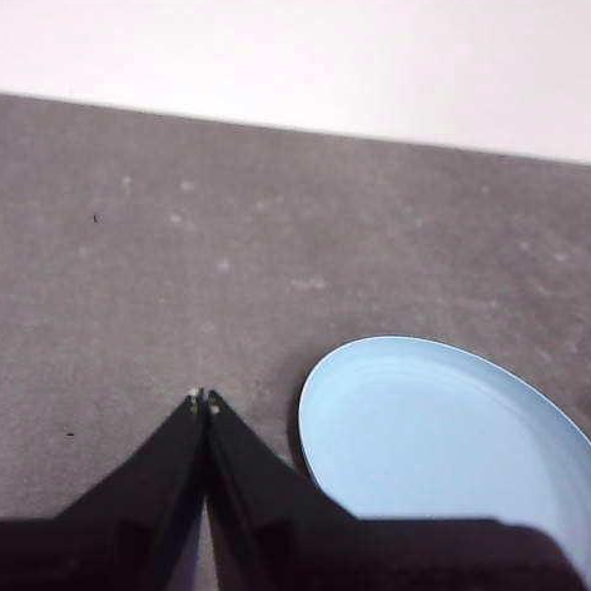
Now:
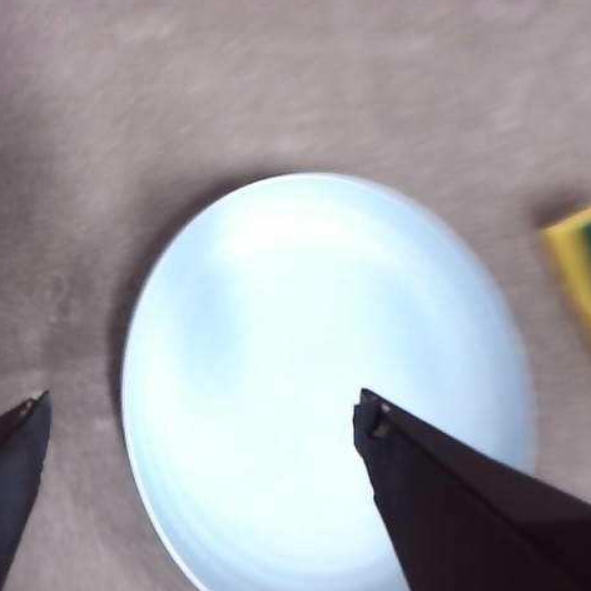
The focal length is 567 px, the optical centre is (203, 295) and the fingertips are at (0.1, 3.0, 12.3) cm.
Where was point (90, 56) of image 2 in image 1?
[278, 292]
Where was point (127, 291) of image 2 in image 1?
[298, 387]
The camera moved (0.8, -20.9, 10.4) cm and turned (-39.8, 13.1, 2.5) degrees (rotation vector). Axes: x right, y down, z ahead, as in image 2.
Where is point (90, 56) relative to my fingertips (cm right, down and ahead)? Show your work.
Same point in image 1: (278, 292)
Lens distortion: small
Corrected for the turn = (278, 292) rotated by (39.8, -13.1, -2.5) degrees = (133, -185)
Disparity in y = -185 − 56 = -241 px
Pixels from centre = -185 − 295 = -480 px
Depth = (focal length × move down − pixels from centre × move ahead) ÷ disparity = (567 × (-20.9) − (-480) × 10.4) ÷ (-241) = (-11850.3 − (-4992)) ÷ (-241) = -6858.3 ÷ (-241) = 28.5 cm
Right of the camera = (x − centre x) × depth ÷ focal length = (90 − 203) × 28.5 ÷ 567 = -5.7 cm
Down from the camera = (y − centre y) × depth ÷ focal length = (56 − 295) × 28.5 ÷ 567 = -12.0 cm
Offset = (right, down, depth) − fingertips = (-5.7, -12.0, 28.5) − (0.1, 3.0, 12.3) = (-5.8, -15.0, 16.2) cm
Is that point where the fingertips would close? no
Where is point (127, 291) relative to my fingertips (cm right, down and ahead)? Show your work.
Same point in image 1: (298, 387)
Lens distortion: small
Corrected for the turn = (298, 387) rotated by (39.8, -13.1, -2.5) degrees = (161, -42)
Disparity in y = -42 − 291 = -333 px
Pixels from centre = -42 − 295 = -337 px
Depth = (focal length × move down − pixels from centre × move ahead) ÷ disparity = (567 × (-20.9) − (-337) × 10.4) ÷ (-333) = (-11850.3 − (-3504.8)) ÷ (-333) = -8345.5 ÷ (-333) = 25.1 cm
Right of the camera = (x − centre x) × depth ÷ focal length = (127 − 203) × 25.1 ÷ 567 = -3.4 cm
Down from the camera = (y − centre y) × depth ÷ focal length = (291 − 295) × 25.1 ÷ 567 = -0.2 cm
Offset = (right, down, depth) − fingertips = (-3.4, -0.2, 25.1) − (0.1, 3.0, 12.3) = (-3.5, -3.2, 12.8) cm
Is that point where the fingertips would close? no
